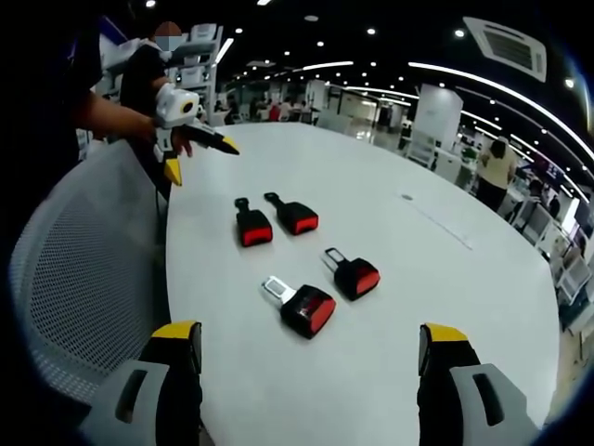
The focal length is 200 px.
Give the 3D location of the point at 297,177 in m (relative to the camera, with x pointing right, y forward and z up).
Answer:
(-0.017, 0.542, 0.150)

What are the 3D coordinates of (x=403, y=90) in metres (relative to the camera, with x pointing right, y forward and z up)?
(2.790, 3.948, 3.934)

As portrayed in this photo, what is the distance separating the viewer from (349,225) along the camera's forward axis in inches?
14.81

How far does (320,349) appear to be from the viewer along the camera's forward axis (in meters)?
0.183

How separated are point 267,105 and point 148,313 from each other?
19.558 ft

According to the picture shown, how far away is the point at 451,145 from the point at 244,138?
4721 mm

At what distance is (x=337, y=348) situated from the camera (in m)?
0.185

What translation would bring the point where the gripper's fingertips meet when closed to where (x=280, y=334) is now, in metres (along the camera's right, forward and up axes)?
(-0.029, 0.068, -0.051)

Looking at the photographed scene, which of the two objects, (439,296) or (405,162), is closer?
(439,296)

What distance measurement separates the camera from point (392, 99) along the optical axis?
440.0 cm

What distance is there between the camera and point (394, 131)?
4448mm

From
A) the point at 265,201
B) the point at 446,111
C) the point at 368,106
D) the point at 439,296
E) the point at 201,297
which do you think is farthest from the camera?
the point at 368,106

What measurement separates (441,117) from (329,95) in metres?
3.233

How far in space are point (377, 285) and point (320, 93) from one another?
6201 millimetres

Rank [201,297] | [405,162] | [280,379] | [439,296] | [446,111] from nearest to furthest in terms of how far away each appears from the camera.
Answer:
[280,379], [201,297], [439,296], [405,162], [446,111]

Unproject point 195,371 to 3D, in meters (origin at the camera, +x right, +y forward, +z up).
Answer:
(-0.052, 0.067, -0.068)

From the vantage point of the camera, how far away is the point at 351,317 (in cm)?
21.8

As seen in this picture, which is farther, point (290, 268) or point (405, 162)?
point (405, 162)

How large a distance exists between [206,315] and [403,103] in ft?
20.293

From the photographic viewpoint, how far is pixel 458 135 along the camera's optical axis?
308.5 centimetres

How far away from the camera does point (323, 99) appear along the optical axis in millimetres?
4893

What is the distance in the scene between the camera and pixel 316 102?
4.881 m

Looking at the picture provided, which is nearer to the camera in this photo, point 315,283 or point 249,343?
point 249,343

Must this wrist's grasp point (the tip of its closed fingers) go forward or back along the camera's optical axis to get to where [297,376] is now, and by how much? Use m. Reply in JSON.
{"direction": "forward", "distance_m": 0.031}

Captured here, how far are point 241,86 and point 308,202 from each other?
653.1cm

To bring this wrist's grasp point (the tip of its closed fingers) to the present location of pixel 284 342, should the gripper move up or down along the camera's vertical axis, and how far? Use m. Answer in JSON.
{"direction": "down", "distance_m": 0.057}

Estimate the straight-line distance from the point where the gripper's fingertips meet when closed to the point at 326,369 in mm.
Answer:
91
